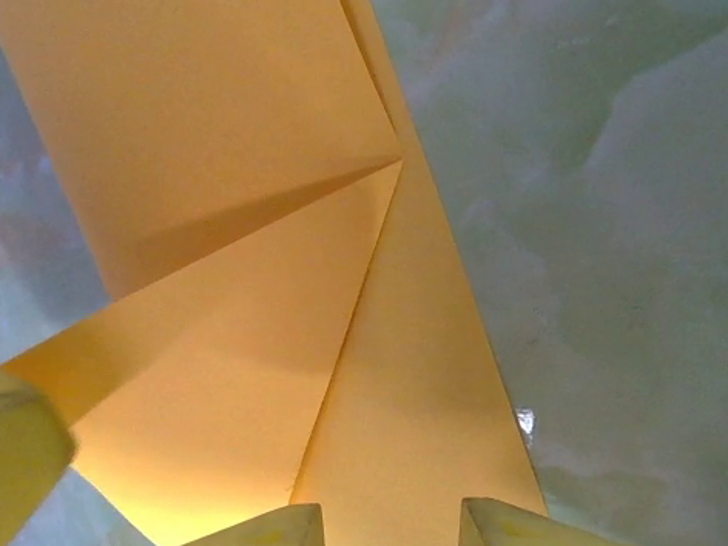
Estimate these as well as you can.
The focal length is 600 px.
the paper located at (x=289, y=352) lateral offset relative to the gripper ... Left: 21 millimetres
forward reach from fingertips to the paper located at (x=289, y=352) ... 39 millimetres
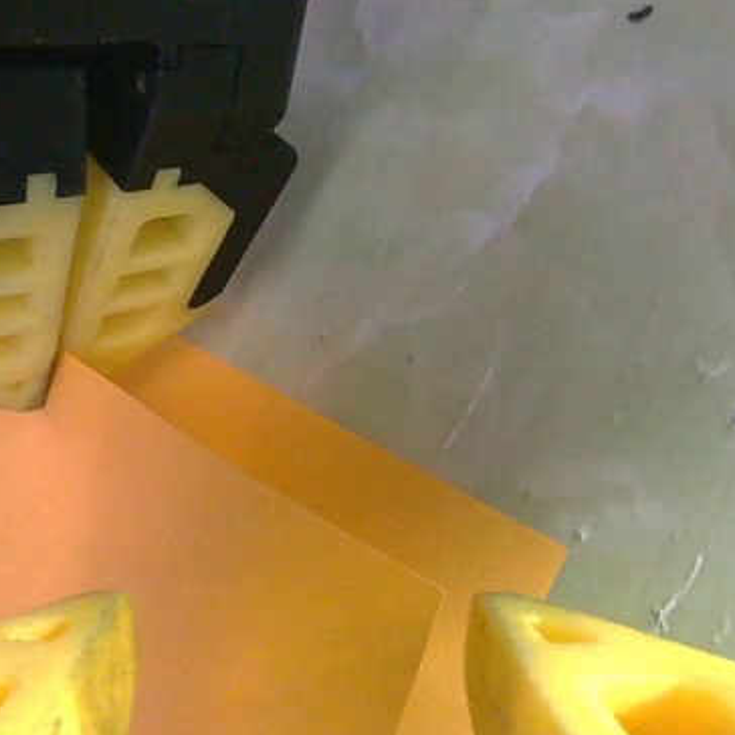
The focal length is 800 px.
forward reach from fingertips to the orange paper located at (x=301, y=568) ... 15 millimetres
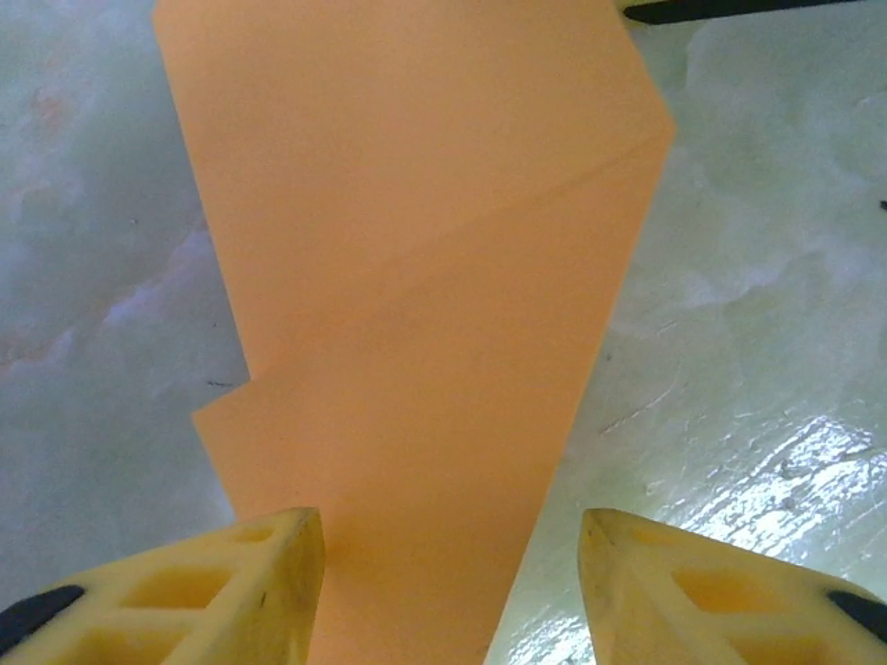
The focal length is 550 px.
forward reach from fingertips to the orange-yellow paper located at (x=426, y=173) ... 62 millimetres
